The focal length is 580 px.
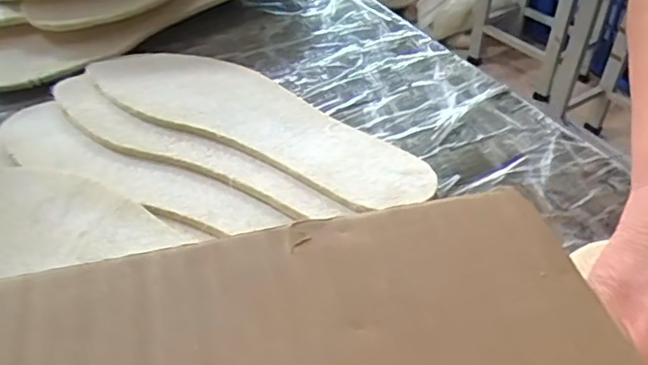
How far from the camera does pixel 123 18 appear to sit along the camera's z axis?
0.447 meters

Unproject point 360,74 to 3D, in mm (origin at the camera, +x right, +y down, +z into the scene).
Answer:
(28, -82, 436)

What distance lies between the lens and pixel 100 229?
29.4cm

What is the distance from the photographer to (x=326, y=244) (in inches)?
6.88

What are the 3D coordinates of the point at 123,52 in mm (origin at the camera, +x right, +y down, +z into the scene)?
(-156, -100, 446)

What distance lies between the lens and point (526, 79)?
1.887 m

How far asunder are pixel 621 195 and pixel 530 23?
5.711 ft

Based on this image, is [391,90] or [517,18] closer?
[391,90]

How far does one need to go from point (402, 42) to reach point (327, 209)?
0.704ft

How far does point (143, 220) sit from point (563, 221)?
9.01 inches

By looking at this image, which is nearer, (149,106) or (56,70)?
(149,106)

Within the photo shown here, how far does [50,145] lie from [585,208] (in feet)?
1.052

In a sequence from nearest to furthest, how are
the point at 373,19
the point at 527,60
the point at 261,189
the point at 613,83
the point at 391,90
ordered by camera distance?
the point at 261,189, the point at 391,90, the point at 373,19, the point at 613,83, the point at 527,60

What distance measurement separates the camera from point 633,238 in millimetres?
230

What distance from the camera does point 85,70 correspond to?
424 millimetres

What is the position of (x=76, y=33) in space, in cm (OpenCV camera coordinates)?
(-18.6, -11.1, 43.2)

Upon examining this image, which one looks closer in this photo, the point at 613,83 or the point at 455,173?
the point at 455,173

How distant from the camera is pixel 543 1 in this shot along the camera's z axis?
6.359ft

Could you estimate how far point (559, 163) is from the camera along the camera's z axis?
13.81 inches

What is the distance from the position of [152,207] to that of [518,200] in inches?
8.02

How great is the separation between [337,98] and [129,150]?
14.9cm

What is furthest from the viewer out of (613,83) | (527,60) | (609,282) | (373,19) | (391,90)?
(527,60)

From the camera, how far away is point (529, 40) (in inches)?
75.31
